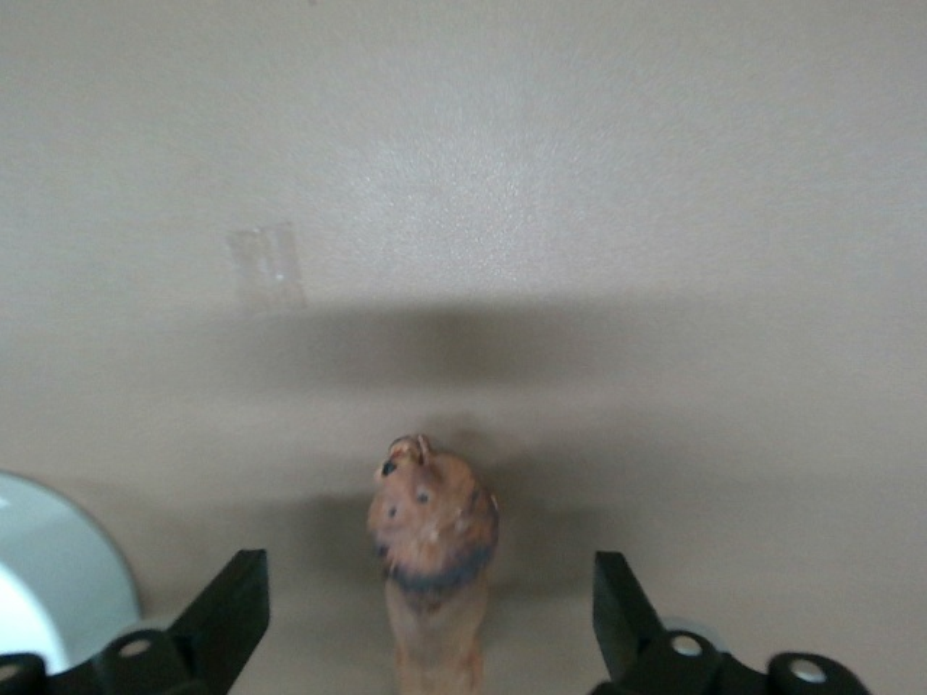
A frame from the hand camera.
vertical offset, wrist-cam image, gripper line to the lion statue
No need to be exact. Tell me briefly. Just 20 millimetres up.
